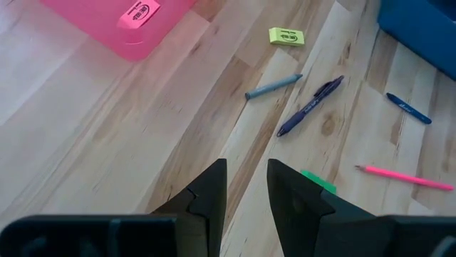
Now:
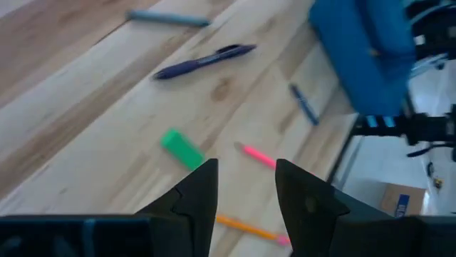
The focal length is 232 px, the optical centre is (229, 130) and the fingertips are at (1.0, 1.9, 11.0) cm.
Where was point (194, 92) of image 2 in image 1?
[308, 135]
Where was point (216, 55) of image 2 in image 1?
[315, 98]
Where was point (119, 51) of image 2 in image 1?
[249, 125]
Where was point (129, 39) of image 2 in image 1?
[252, 114]
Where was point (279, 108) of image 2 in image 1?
[384, 121]
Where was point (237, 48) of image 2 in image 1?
[329, 85]
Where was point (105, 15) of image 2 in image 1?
[233, 103]
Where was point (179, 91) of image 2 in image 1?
[297, 139]
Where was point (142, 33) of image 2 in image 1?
[258, 105]
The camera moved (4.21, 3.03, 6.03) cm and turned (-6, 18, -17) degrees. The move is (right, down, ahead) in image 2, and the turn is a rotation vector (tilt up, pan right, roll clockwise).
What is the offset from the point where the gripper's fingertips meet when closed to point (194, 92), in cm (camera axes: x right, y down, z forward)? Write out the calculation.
Match in image 1: (308, 135)
Lens distortion: small
Without the rotation = (308, 135) rotated by (6, -18, 17) degrees = (232, 122)
Parallax in x = 232 − 194 = 38 px
Pixels from centre = 232 − 229 = 3 px
Depth = (focal length × move right − pixels from centre × move ahead) ÷ parallax = (232 × 4.21 − 3 × 6.03) ÷ 38 = (976.72 − 18.09) ÷ 38 = 958.63 ÷ 38 = 25.2 cm
Right of the camera = (x − centre x) × depth ÷ focal length = (194 − 229) × 25.2 ÷ 232 = -3.8 cm
Down from the camera = (y − centre y) × depth ÷ focal length = (92 − 130) × 25.2 ÷ 232 = -4.1 cm
Offset = (right, down, depth) − fingertips = (-3.8, -4.1, 25.2) − (1.0, 1.9, 11.0) = (-4.8, -6.0, 14.2) cm
Between the fingers? no
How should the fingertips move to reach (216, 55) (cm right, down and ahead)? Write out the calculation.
Match in image 1: (315, 98)
Lens distortion: small
Without the rotation = (315, 98) rotated by (6, -18, 17) degrees = (249, 91)
Parallax in y = 91 − 55 = 36 px
Pixels from centre = 91 − 130 = -39 px
Depth = (focal length × move down − pixels from centre × move ahead) ÷ parallax = (232 × 3.03 − (-39) × 6.03) ÷ 36 = (702.96 − (-235.17)) ÷ 36 = 938.13 ÷ 36 = 26.1 cm
Right of the camera = (x − centre x) × depth ÷ focal length = (216 − 229) × 26.1 ÷ 232 = -1.5 cm
Down from the camera = (y − centre y) × depth ÷ focal length = (55 − 130) × 26.1 ÷ 232 = -8.4 cm
Offset = (right, down, depth) − fingertips = (-1.5, -8.4, 26.1) − (1.0, 1.9, 11.0) = (-2.5, -10.3, 15.1) cm
Between the fingers? no
